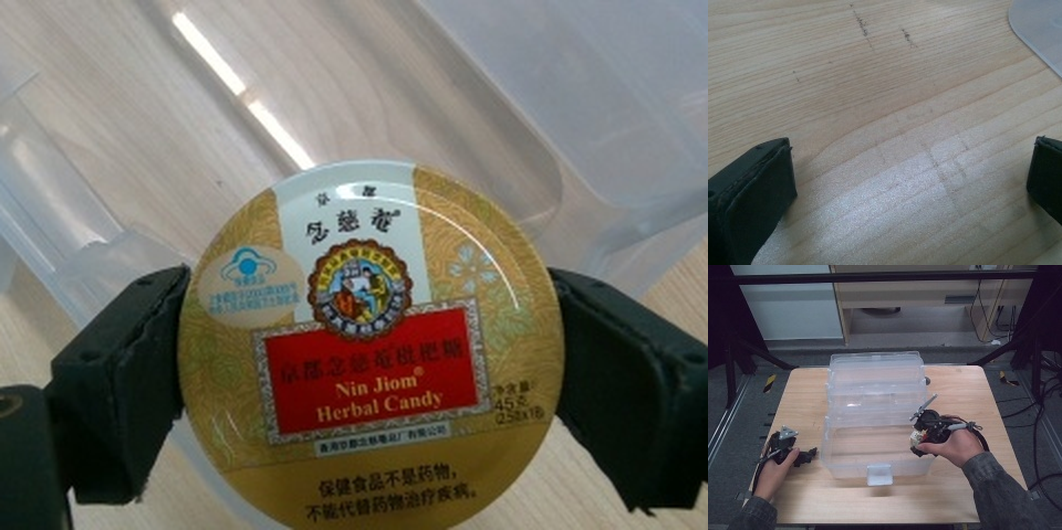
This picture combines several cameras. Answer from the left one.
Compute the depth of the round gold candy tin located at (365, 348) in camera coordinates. Roughly 78 millimeters.
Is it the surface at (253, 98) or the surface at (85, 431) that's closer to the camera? The surface at (85, 431).
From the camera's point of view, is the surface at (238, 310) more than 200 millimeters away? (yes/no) No.
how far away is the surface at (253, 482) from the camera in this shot Roughly 78 millimeters.
